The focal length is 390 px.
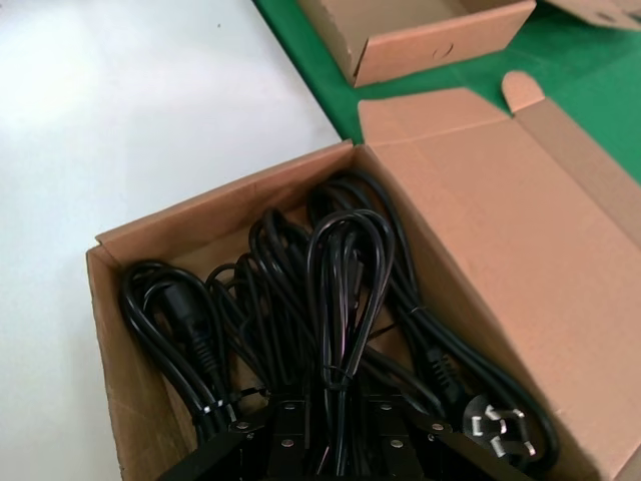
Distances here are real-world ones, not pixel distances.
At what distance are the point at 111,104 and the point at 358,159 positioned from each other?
22.7cm

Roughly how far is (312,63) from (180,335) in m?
0.276

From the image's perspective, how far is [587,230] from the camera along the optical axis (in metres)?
0.293

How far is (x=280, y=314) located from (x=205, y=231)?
0.081m

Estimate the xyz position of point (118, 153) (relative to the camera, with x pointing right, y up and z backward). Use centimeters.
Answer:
(-16.8, 7.3, -32.2)

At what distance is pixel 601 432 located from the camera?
0.690ft

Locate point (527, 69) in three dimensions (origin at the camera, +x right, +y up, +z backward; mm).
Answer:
(204, 172, -387)

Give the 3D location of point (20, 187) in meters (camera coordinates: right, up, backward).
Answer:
(-0.234, 0.042, -0.300)

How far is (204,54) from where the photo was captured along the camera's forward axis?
0.379 meters

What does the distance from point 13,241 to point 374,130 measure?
0.275 metres

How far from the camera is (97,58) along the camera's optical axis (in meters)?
0.365

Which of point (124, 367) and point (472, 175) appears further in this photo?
point (472, 175)

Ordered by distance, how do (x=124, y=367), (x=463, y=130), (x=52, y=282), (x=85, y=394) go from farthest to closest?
(x=463, y=130) > (x=52, y=282) > (x=85, y=394) > (x=124, y=367)

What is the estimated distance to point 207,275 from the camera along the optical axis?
28.2cm

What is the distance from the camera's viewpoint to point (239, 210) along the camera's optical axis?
0.909 ft

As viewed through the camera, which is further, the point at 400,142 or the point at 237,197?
the point at 400,142

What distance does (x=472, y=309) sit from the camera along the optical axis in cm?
23.9

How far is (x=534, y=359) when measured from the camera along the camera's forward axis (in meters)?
0.223

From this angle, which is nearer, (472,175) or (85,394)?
(85,394)

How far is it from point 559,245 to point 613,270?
0.043 meters

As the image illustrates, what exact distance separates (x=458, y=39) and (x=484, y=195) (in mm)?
160

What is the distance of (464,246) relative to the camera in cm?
25.4

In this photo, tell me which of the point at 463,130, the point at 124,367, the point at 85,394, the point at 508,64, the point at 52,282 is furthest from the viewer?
the point at 508,64
